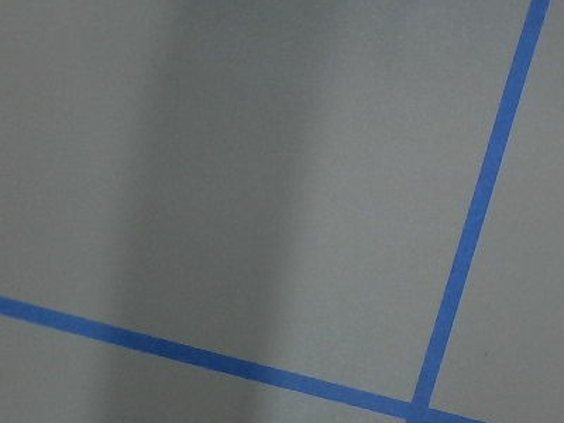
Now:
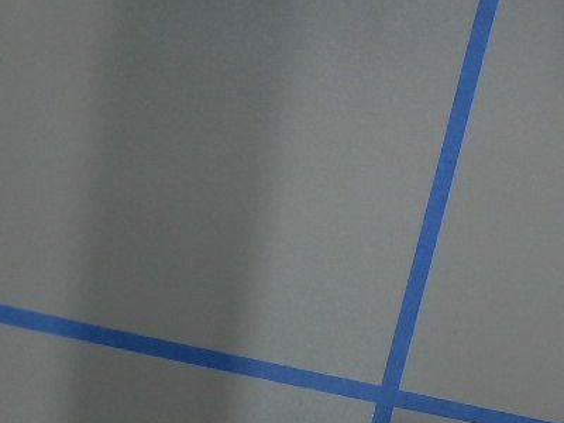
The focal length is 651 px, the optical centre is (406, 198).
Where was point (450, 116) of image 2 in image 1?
[488, 144]
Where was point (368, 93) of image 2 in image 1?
[410, 120]
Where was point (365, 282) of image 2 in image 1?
[400, 301]
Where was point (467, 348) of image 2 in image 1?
[496, 370]
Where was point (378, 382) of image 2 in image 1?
[409, 399]
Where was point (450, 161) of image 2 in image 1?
[486, 187]
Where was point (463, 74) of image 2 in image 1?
[502, 104]
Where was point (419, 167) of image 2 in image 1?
[456, 192]
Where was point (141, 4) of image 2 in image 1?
[199, 28]
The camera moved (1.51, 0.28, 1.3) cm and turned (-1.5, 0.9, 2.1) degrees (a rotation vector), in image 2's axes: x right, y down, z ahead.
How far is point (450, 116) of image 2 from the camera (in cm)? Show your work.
Same point in image 1: (488, 144)
Lens distortion: small
With the camera's turn undone = (488, 144) rotated by (1.5, -0.9, -2.1) degrees = (475, 124)
Shift in x = 475 - 450 = 25 px
Pixels from centre = 475 - 406 = 69 px
Depth = (focal length · move right - pixels from centre · move ahead) / shift = (651 · 1.51 - 69 · 1.3) / 25 = (983.01 - 89.7) / 25 = 893.31 / 25 = 35.7 cm
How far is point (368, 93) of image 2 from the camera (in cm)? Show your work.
Same point in image 1: (410, 120)
Lens distortion: small
With the camera's turn undone = (410, 120) rotated by (1.5, -0.9, -2.1) degrees = (397, 103)
Shift in x = 397 - 368 = 29 px
Pixels from centre = 397 - 406 = -9 px
Depth = (focal length · move right - pixels from centre · move ahead) / shift = (651 · 1.51 - (-9) · 1.3) / 29 = (983.01 - (-11.7)) / 29 = 994.71 / 29 = 34.3 cm
